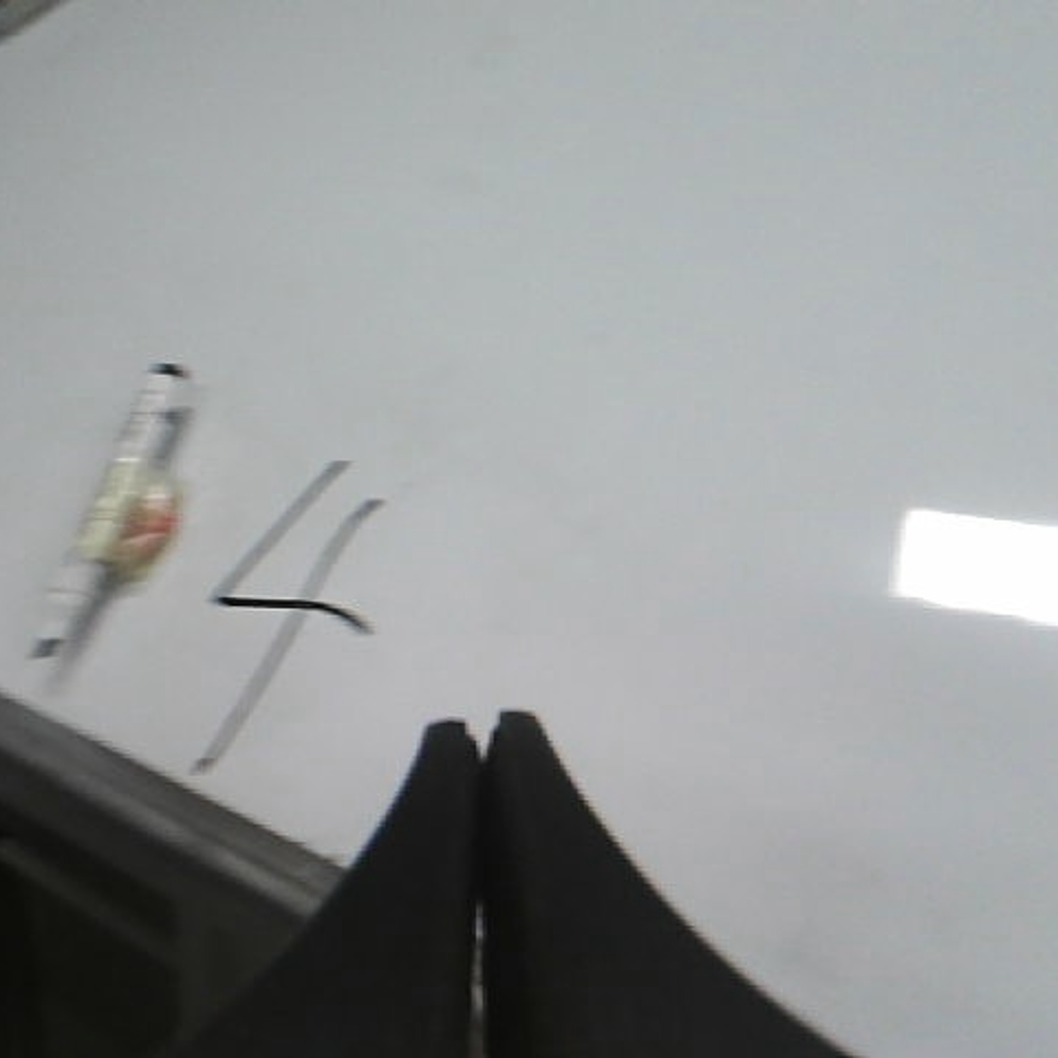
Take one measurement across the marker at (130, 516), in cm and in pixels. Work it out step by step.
Actual size ≈ 11.5 cm
Opposite edges: (74, 640), (189, 389)
Size in the image = √((189 − 74)² + (640 − 389)²) = 276 px
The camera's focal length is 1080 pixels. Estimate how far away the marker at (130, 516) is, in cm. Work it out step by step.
Distance from the camera = focal length × actual size / size in the image = 1080 × 11.5 / 276 = 45.0 cm
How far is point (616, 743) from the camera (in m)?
0.33
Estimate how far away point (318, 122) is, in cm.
53.4
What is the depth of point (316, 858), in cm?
34.4
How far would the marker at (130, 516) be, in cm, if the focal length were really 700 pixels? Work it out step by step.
Distance from the camera = focal length × actual size / size in the image = 700 × 11.5 / 276 = 29.2 cm
